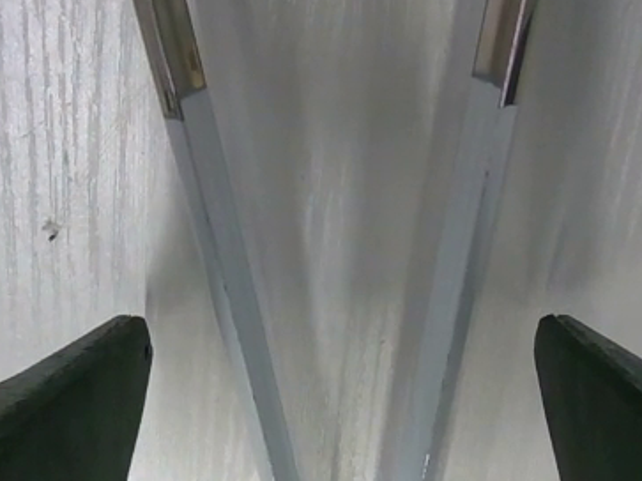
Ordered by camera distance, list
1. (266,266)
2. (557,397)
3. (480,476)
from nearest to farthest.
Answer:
(557,397) < (266,266) < (480,476)

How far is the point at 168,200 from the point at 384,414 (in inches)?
2.60

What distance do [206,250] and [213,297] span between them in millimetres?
11

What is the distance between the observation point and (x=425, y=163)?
14.6 cm

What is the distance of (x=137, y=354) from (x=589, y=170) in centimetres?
9.3

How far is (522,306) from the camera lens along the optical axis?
158 mm

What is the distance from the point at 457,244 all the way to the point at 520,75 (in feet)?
0.115

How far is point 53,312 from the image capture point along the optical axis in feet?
0.520

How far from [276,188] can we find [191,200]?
0.017 m

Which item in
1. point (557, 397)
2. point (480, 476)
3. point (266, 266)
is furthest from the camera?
point (480, 476)

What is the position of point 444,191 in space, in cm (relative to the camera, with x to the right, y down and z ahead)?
(2.4, -0.9, 14.8)

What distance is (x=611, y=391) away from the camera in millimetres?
106

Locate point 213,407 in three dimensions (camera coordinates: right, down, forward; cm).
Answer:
(-2.3, 3.6, 16.7)

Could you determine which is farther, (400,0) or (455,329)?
(455,329)

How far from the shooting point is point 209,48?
0.452ft

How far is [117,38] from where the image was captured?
137 millimetres

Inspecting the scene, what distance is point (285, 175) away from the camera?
0.147 m

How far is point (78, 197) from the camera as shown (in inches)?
5.85

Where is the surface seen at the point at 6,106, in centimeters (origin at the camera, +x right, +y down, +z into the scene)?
(-5.8, -2.5, 14.2)

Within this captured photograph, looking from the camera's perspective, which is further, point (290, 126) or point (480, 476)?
point (480, 476)

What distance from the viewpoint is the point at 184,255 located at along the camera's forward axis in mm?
153

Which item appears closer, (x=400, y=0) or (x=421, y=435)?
(x=400, y=0)

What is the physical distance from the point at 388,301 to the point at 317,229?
0.071 feet
